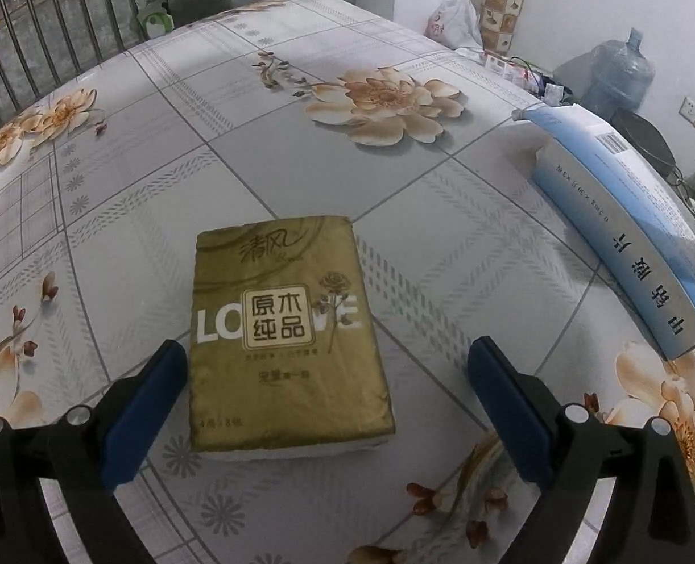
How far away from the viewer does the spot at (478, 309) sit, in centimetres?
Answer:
The depth of the spot at (478, 309) is 13.7 cm.
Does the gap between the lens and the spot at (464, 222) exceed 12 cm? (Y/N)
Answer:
Y
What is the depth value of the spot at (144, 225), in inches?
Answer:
In camera coordinates, the spot at (144, 225) has a depth of 6.0 in.
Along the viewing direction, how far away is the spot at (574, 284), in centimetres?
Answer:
Along the camera's viewing axis, the spot at (574, 284) is 14.4 cm out.
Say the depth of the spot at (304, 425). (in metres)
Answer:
Looking through the camera, the spot at (304, 425) is about 0.083 m away.
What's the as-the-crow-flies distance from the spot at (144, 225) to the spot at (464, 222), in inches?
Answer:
The straight-line distance between the spot at (144, 225) and the spot at (464, 222) is 6.2 in.
